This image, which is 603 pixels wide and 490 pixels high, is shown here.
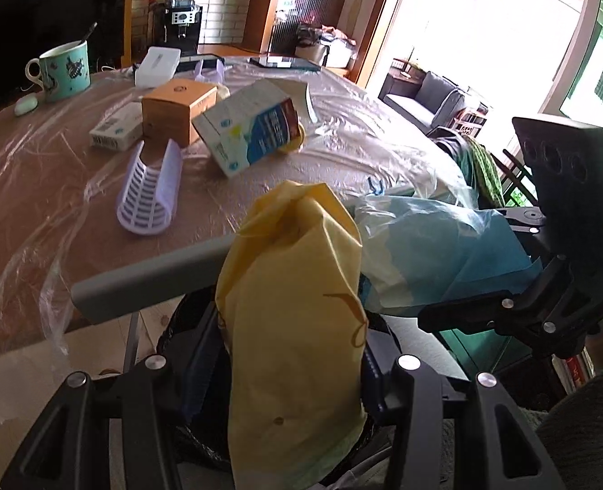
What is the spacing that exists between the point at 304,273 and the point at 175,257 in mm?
98

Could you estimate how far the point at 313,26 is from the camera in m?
1.34

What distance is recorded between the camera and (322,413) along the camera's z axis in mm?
78

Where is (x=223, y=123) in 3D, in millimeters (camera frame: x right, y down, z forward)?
(-59, -93, 192)

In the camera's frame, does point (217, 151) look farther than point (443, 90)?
No

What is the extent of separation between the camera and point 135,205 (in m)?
0.17

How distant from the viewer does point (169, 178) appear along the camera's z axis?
0.17 m

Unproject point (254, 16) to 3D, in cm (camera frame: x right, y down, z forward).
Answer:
(-27.3, -147.9, 133.0)

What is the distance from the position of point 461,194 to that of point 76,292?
0.42 m

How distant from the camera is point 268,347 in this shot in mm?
80

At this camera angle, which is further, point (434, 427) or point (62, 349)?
point (62, 349)

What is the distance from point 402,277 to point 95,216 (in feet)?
0.70

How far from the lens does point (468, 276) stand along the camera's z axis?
0.13m

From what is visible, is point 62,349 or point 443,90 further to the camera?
point 443,90

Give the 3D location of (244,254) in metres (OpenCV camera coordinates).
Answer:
(-0.020, 0.003, 0.094)

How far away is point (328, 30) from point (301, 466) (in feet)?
6.11

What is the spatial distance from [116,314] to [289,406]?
0.13 m

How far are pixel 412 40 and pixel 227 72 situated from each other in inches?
123.22

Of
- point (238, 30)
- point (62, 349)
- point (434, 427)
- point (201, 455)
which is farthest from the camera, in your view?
point (238, 30)

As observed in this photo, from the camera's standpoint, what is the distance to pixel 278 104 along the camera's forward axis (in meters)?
0.20

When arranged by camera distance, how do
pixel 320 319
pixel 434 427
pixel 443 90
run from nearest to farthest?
pixel 434 427, pixel 320 319, pixel 443 90

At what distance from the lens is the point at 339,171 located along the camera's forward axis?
10.77 inches

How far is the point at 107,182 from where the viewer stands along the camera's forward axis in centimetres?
18.9
